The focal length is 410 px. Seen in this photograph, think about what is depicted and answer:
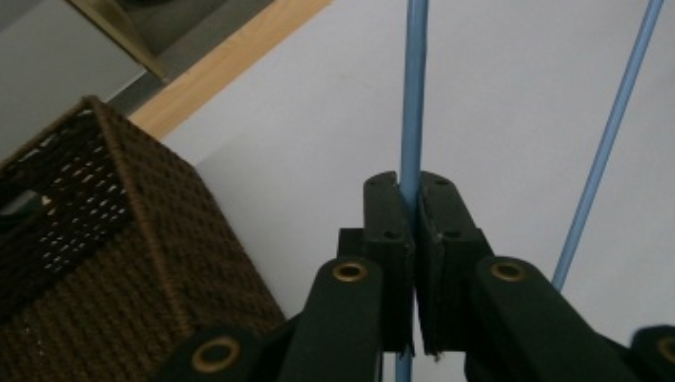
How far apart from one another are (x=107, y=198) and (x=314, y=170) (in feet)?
0.626

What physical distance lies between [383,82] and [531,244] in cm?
19.3

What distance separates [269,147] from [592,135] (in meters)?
0.272

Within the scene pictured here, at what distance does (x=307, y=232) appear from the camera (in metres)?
0.343

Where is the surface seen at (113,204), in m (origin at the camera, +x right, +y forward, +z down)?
(-0.206, 0.392, 0.012)

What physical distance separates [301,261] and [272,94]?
181 millimetres

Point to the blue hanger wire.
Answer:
(415, 69)

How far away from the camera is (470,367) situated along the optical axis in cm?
7.8

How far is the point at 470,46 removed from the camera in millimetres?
360

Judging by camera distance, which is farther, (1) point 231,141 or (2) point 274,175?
(1) point 231,141

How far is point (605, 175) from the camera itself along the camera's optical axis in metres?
0.276

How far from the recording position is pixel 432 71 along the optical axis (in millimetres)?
364

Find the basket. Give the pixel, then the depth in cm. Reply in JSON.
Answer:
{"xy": [75, 268], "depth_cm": 40.9}

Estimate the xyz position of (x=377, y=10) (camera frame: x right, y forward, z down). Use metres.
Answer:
(0.041, 0.418, -0.186)

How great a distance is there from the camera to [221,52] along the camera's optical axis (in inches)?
19.96

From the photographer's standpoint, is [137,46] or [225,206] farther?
[137,46]

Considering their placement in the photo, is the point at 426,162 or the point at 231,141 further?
the point at 231,141

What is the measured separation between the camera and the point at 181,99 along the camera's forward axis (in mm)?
493

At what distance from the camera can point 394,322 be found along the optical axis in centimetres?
8.2
